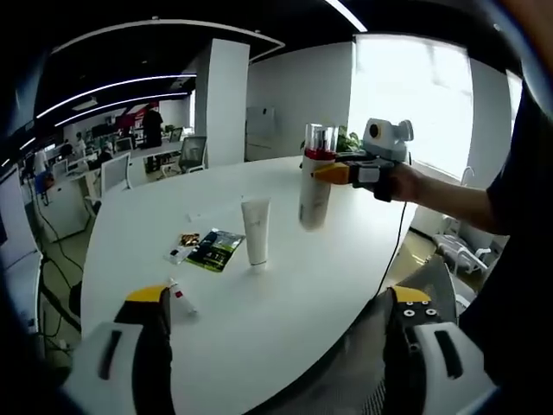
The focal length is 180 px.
From the camera's viewpoint, is the white tube near (256, 229) closer in than the small flat packet near (183, 246)? yes
What's the distance from my viewpoint to the white table near (346, 277)? 16.2 inches
Along the viewing direction, how far away is the dark green sachet near (213, 249)? 18.6 inches
Let me know the depth of the spot at (397, 258). 61.4 inches
